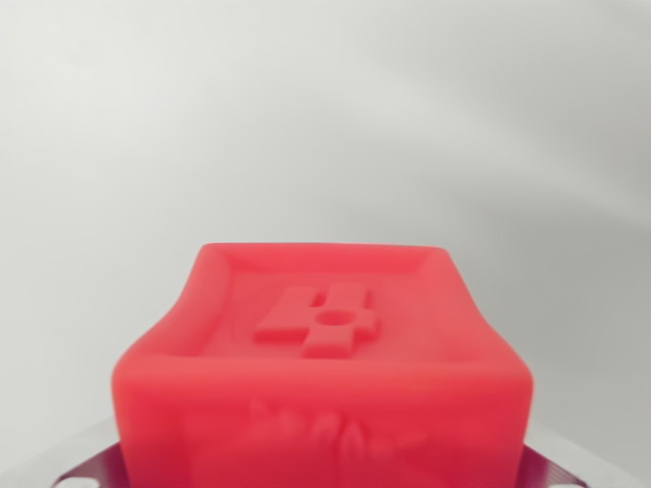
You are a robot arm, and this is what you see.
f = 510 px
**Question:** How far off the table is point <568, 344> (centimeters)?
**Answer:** 0.0cm

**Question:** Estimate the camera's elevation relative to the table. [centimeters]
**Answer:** 24.9cm

